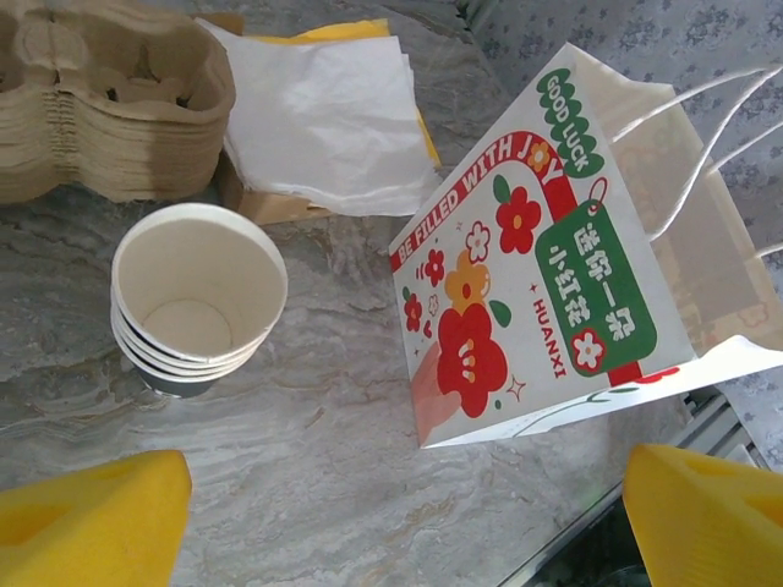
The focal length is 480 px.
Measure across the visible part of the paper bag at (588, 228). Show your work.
Actual size ≈ 28.6 cm
Endpoints: (395, 283), (726, 190)
Size in the image = √((726 − 395)² + (283 − 190)²) = 344 px
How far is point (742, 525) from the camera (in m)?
0.063
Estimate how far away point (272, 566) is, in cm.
34.8
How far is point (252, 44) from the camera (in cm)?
48.9
